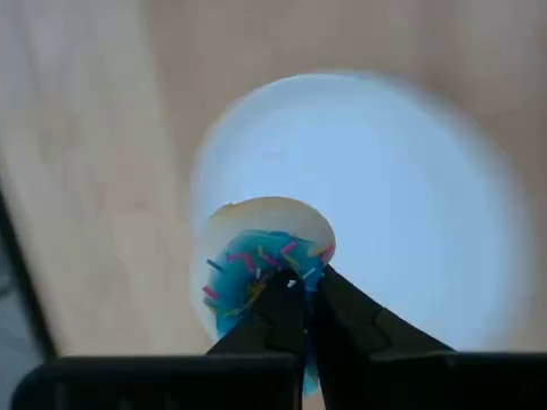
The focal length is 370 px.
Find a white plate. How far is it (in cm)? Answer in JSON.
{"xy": [398, 195], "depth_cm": 20.8}
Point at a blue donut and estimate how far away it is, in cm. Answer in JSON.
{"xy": [261, 264], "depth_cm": 9.7}
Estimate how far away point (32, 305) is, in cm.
51.9
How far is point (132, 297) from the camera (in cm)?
40.6
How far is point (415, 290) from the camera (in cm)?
22.5
